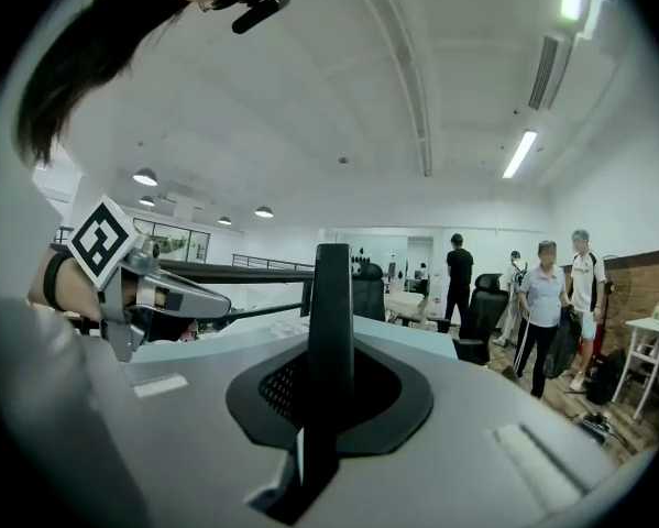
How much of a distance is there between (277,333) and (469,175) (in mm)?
4483

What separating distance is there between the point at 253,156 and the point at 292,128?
4.791 feet

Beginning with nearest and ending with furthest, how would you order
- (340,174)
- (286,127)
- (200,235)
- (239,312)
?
(239,312), (286,127), (340,174), (200,235)

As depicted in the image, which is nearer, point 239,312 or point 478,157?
point 239,312

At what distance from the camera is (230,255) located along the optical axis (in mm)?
5710

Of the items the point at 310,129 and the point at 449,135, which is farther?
the point at 310,129

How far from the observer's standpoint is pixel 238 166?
3.790 m

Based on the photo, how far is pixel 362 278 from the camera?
1500mm

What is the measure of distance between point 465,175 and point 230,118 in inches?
198.44

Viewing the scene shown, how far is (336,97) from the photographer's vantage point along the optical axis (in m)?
1.781

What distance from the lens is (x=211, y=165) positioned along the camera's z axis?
142.22 inches

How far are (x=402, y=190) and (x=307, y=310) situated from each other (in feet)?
11.962

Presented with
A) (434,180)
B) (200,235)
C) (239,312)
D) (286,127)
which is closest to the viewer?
(239,312)

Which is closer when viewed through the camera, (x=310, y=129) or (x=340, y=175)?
(x=310, y=129)

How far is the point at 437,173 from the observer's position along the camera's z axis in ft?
9.947

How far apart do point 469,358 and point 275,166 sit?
5019mm

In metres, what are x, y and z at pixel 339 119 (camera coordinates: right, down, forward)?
(0.144, -2.469, 2.222)

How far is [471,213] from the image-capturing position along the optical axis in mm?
2670

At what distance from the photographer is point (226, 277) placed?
634 mm

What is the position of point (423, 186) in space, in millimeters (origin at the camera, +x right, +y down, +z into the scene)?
(2162, -1777, 3232)

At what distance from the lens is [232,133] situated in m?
2.554

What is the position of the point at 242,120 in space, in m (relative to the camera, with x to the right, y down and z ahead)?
(-1.675, -2.639, 2.244)

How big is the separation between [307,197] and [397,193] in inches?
106.20
